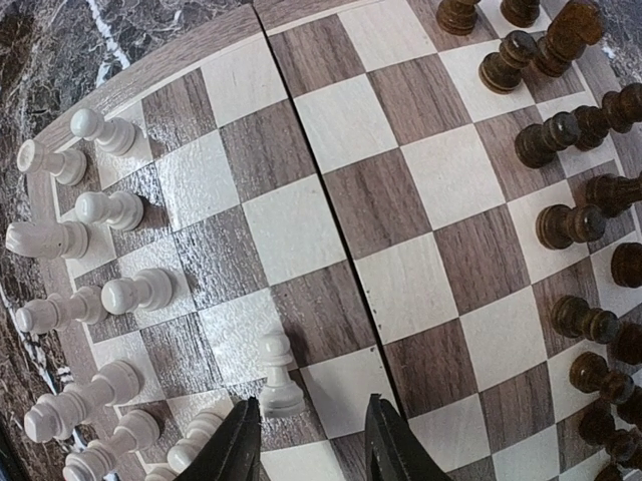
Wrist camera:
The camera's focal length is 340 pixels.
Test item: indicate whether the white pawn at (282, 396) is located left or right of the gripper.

left

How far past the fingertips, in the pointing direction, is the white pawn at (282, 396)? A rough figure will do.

1 centimetre

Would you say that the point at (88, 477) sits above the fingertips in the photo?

no

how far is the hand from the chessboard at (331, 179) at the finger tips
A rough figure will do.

8 centimetres

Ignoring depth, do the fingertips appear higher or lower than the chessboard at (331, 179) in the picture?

lower

